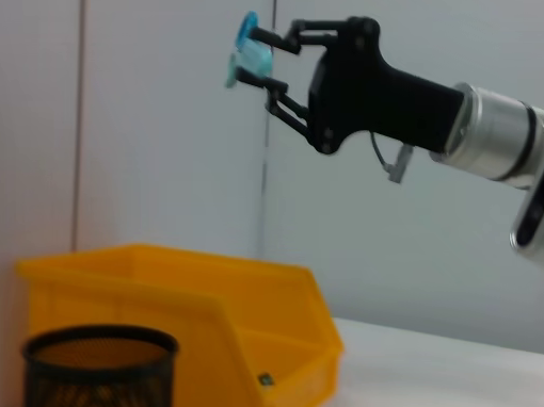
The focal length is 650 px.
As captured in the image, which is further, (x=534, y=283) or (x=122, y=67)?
(x=534, y=283)

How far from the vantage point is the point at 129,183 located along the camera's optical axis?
2.098 feet

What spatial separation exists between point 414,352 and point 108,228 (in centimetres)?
36.8

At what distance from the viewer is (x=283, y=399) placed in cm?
43.3

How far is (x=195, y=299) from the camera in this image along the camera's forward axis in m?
0.42

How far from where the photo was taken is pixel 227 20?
798 mm

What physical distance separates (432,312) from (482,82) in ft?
1.01

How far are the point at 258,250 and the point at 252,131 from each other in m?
0.18

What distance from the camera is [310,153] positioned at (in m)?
0.92

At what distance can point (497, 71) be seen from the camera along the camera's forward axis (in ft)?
2.70

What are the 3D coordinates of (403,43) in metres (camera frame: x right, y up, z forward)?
(0.175, 0.214, 0.863)

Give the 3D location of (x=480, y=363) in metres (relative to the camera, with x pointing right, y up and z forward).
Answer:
(0.227, -0.175, 0.708)

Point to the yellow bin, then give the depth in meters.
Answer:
(222, 310), 0.417 meters

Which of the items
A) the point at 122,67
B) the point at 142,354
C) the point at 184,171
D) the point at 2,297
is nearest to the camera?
the point at 142,354

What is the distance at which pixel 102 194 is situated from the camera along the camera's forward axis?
0.60m

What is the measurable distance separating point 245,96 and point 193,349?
0.49m

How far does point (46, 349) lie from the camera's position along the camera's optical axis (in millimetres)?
376

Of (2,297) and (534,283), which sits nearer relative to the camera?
(2,297)
